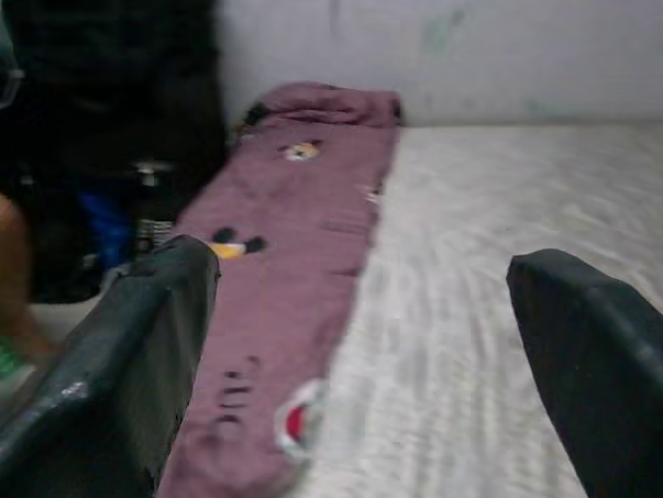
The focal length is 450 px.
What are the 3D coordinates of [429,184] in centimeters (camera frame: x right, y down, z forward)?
(23.3, -15.4, 106.3)

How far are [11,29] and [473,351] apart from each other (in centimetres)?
122.4

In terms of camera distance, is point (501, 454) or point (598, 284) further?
point (501, 454)

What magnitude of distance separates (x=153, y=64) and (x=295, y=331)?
2.566 ft

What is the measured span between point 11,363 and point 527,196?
1314mm

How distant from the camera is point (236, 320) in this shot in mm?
691

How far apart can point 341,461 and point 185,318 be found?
0.486m

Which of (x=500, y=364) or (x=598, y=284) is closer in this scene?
(x=598, y=284)

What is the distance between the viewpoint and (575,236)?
83.5 cm

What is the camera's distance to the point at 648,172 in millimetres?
1028

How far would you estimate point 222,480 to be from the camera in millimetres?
456

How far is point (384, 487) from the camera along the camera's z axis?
1.571 feet

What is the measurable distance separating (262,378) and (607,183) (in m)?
0.880

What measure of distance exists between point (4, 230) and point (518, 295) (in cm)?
104.8

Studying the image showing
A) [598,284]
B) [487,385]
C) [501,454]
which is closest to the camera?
[598,284]

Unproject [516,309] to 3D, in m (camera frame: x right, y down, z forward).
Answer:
(0.042, 0.014, 0.102)

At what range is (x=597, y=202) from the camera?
36.63 inches

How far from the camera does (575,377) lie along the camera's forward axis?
7.7 centimetres

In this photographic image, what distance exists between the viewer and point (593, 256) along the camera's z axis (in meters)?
0.784

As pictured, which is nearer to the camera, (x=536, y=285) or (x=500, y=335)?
(x=536, y=285)

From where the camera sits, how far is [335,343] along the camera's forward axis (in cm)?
65.0

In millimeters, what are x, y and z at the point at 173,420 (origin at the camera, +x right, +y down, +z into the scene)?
(-27, 30, 78)

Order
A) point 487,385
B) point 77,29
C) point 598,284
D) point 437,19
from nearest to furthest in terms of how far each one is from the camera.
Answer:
1. point 598,284
2. point 487,385
3. point 77,29
4. point 437,19
